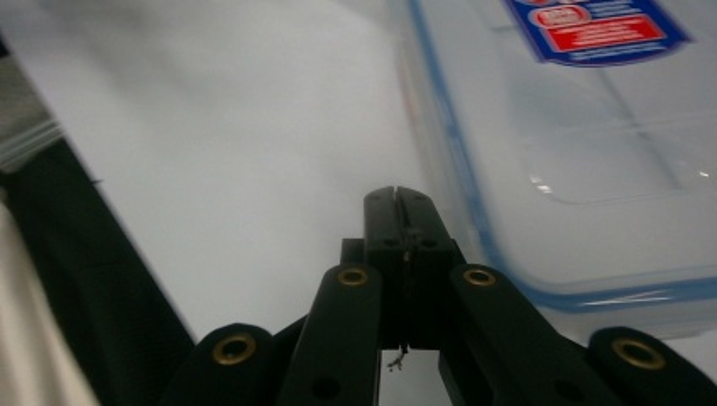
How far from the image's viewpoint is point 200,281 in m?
0.16

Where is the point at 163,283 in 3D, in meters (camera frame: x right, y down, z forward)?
(-0.087, 0.036, 0.164)

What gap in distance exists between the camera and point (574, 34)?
0.23 m

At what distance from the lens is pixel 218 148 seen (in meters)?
0.20

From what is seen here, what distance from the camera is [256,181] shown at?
0.618ft

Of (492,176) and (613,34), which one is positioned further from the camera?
(613,34)

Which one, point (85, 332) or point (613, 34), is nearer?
point (85, 332)

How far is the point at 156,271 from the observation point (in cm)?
16.6

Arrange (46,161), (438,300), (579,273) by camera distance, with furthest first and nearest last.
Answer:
(46,161)
(579,273)
(438,300)

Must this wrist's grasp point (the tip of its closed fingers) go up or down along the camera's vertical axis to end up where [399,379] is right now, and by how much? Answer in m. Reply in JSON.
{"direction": "down", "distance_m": 0.056}

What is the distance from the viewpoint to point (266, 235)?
0.565ft

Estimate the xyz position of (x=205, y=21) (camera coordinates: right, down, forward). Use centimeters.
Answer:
(-11.0, -13.1, 26.4)

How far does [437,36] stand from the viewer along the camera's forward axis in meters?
0.24

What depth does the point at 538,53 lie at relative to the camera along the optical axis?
225mm

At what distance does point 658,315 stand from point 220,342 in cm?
16.3

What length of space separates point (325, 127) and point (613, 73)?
17.0cm

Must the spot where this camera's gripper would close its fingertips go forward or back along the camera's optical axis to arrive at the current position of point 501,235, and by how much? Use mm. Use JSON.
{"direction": "forward", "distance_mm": 52}

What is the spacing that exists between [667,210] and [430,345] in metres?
0.15

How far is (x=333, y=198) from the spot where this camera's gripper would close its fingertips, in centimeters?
7.1

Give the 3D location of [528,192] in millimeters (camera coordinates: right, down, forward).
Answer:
(82, -5, 176)

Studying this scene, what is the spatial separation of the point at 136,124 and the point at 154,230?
0.08m

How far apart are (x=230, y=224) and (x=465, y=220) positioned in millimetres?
111

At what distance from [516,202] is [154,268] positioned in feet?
0.56

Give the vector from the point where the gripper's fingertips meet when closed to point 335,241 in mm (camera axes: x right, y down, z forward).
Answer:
(-19, 11, 56)

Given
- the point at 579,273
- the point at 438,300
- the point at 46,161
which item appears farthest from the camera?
the point at 46,161

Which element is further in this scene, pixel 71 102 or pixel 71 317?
pixel 71 102

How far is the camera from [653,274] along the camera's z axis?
0.497 ft
